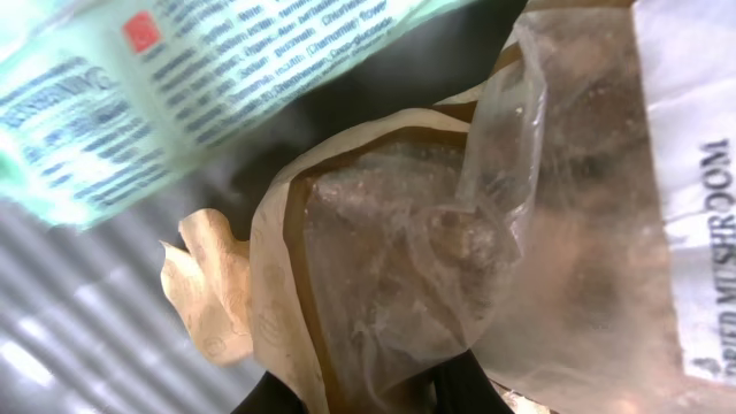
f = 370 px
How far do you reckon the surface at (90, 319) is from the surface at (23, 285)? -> ~2.1 cm
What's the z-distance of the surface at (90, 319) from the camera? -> ~11.9 cm
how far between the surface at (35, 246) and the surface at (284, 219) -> ~8.6 cm
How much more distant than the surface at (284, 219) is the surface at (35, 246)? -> ~3.0 cm
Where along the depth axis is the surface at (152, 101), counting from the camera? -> ~6.7 cm
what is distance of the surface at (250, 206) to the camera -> ~10.7 cm
